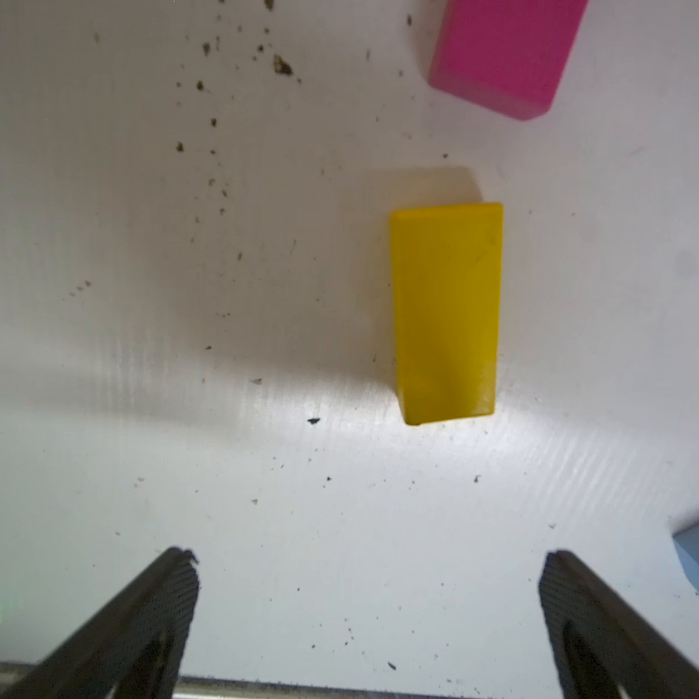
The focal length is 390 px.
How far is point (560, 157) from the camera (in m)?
0.107
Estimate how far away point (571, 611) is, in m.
0.081
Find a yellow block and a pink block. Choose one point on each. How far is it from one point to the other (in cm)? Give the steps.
Yellow block: at (448, 239), depth: about 9.8 cm
Pink block: at (507, 42), depth: about 8.5 cm
Difference in the image plane: about 3.9 cm
Depth difference = 9.8 - 8.5 = 1.3 cm
Total distance = sqrt(difference in the image plane^2 + depth difference^2) = sqrt(3.9^2 + 1.3^2) = 4.1 cm
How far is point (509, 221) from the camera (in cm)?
11.2
